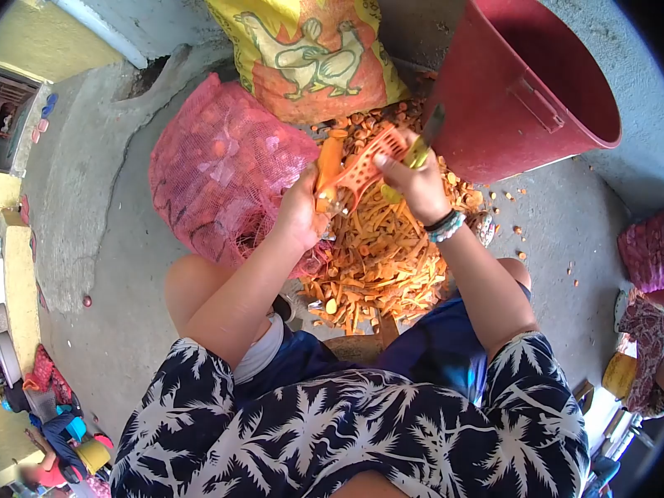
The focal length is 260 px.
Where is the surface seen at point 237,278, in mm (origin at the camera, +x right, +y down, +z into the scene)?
(-113, 35, 289)

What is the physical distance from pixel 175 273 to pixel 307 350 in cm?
24.8

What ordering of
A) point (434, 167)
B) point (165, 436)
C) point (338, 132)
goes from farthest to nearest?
1. point (338, 132)
2. point (434, 167)
3. point (165, 436)

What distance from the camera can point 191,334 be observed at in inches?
10.75

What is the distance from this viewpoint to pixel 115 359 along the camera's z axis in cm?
89.0

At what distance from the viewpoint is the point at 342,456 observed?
15.2 centimetres

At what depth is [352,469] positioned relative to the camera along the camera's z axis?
137 millimetres

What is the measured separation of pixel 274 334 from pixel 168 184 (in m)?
0.52

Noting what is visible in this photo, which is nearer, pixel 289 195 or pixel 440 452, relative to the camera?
pixel 440 452

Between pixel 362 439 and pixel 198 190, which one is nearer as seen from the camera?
pixel 362 439

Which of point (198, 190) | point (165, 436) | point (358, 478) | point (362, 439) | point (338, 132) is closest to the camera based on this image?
point (165, 436)

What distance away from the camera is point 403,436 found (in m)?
0.17

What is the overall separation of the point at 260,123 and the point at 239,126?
0.06 metres

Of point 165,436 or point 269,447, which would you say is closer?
point 165,436

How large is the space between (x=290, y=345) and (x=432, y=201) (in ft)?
0.98

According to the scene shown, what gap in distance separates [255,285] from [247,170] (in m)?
0.40

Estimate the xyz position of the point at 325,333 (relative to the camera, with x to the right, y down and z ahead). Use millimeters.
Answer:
(-18, 268, 784)

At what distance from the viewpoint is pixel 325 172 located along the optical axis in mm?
308

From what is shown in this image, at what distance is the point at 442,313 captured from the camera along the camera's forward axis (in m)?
0.38

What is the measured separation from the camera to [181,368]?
0.20 m

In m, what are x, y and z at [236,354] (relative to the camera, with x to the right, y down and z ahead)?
(-0.120, 0.134, 0.288)

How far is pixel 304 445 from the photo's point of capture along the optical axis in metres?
0.15

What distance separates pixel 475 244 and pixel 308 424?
259 millimetres
